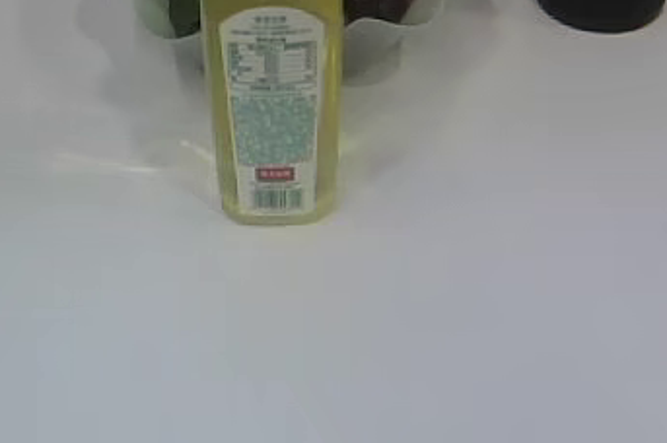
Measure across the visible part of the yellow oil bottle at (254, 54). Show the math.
Real size ≈ 5.9 cm
Endpoints: (205, 54), (341, 54)
Size in the image = 341 - 205 = 136 px
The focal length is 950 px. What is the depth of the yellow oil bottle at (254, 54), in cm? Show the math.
Distance from the camera = focal length × real size / size in the image = 950 × 5.9 / 136 = 41.2 cm
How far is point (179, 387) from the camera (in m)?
0.426
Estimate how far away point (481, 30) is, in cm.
59.2
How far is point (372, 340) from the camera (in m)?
0.441
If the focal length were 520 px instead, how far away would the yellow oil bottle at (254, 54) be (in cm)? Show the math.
Distance from the camera = focal length × real size / size in the image = 520 × 5.9 / 136 = 22.6 cm
